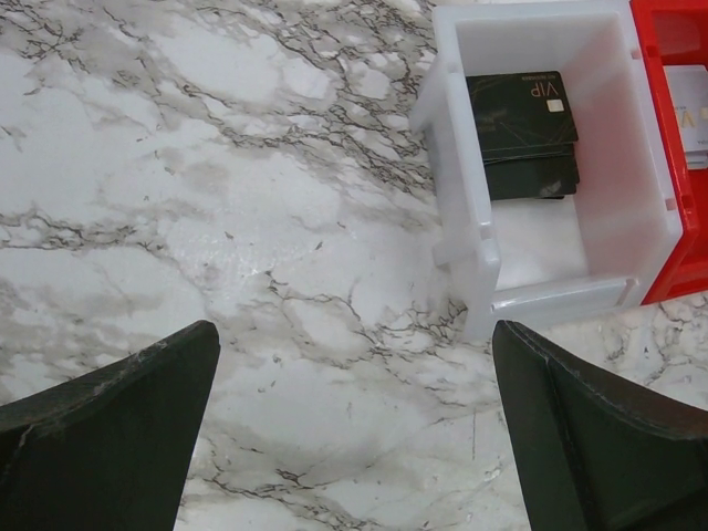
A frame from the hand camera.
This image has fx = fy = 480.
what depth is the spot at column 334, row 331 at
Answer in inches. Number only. 11.8
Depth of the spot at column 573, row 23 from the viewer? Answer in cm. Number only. 26.9
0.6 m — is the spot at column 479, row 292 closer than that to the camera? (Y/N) Y
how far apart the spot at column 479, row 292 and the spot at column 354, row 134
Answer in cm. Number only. 13.8
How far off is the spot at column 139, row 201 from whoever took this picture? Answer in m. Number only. 0.296
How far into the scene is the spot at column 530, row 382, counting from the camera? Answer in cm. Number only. 11.3
